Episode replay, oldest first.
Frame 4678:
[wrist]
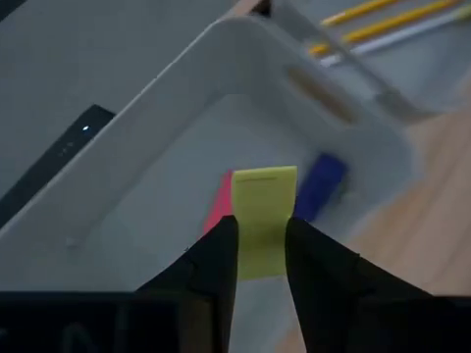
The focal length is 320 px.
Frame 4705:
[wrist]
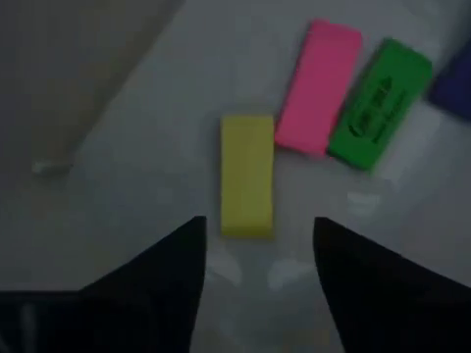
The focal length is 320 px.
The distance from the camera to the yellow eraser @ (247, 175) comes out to 12.4 centimetres.
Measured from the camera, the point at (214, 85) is 12.5 centimetres away.
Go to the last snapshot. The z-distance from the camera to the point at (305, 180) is 12.8 centimetres.
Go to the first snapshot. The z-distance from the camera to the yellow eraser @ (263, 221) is 10.3 centimetres.
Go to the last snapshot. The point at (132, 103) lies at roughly 12.6 centimetres from the camera.
